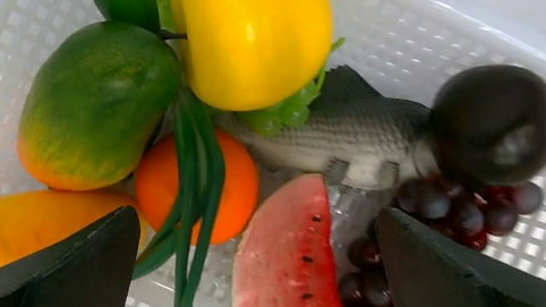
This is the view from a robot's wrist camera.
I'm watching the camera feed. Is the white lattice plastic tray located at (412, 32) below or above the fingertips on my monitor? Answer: In the frame, the white lattice plastic tray located at (412, 32) is above the fingertips.
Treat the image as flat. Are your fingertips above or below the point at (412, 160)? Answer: The fingertips appear below the point at (412, 160) in the image.
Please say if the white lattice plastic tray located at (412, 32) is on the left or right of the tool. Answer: Looks like right.
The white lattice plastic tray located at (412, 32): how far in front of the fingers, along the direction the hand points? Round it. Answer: Something like 0.12 m.
